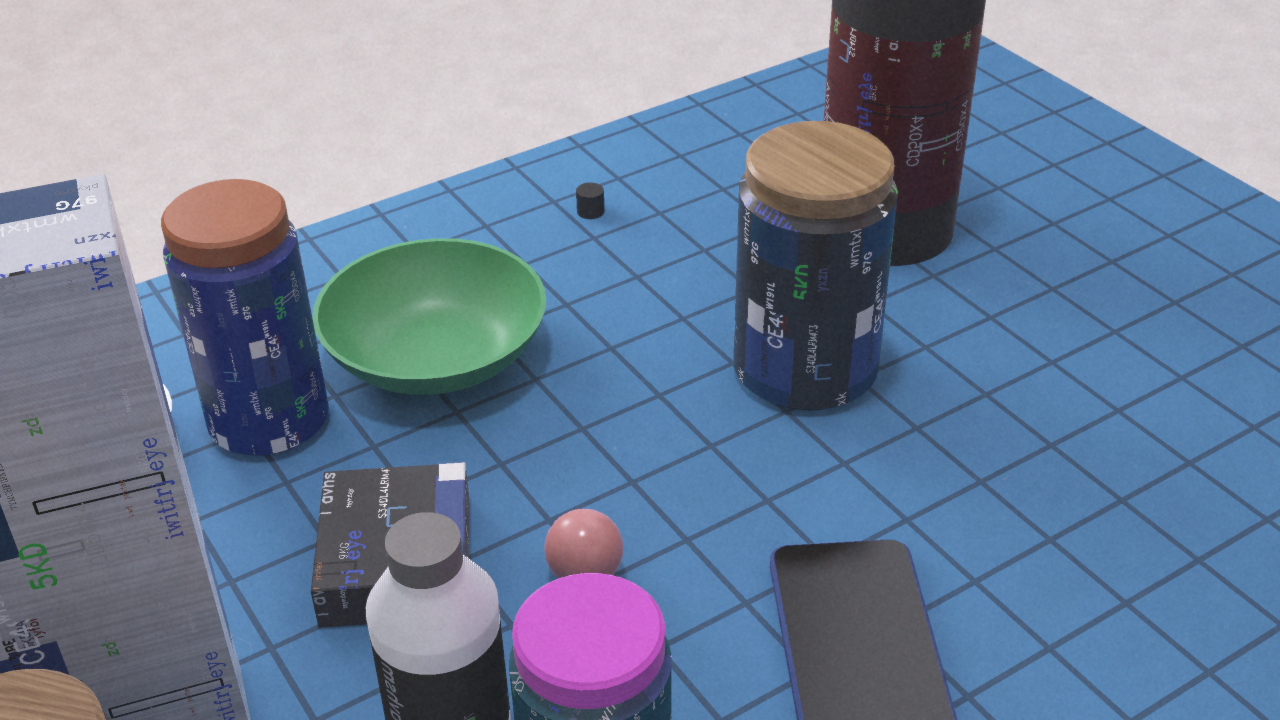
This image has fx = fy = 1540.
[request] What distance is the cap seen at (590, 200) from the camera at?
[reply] 1000 millimeters.
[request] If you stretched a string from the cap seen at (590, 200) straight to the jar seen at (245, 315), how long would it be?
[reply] 294 millimeters.
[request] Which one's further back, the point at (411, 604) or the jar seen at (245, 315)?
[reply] The jar seen at (245, 315).
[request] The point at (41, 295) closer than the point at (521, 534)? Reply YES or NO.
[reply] YES.
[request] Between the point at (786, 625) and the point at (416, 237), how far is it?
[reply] 399 millimeters.
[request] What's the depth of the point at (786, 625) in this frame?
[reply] 729 millimeters.
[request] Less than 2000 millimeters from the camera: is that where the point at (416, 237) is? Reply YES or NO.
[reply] YES.
